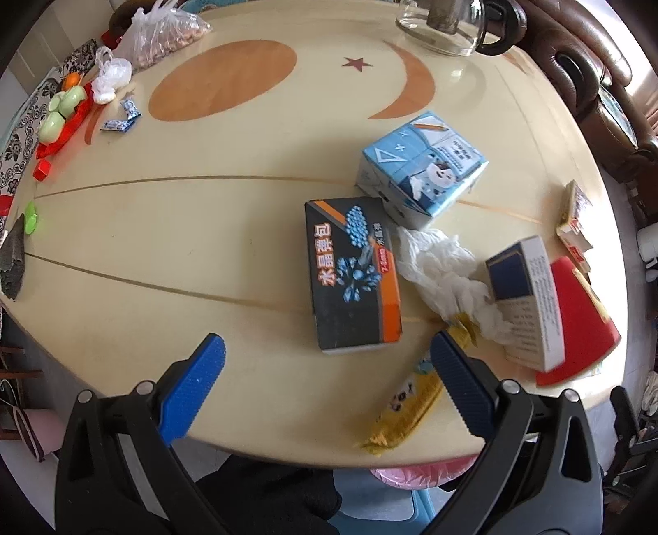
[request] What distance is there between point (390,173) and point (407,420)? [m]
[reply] Just about 0.151 metres.
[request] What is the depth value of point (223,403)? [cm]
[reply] 15.1 centimetres, roughly.
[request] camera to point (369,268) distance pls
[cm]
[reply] Approximately 14.6 centimetres.
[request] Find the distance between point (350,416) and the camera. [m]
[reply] The camera is 0.151 metres from point (350,416).
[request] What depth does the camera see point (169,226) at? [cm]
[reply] About 18.2 centimetres.
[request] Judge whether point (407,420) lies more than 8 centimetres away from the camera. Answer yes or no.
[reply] Yes.
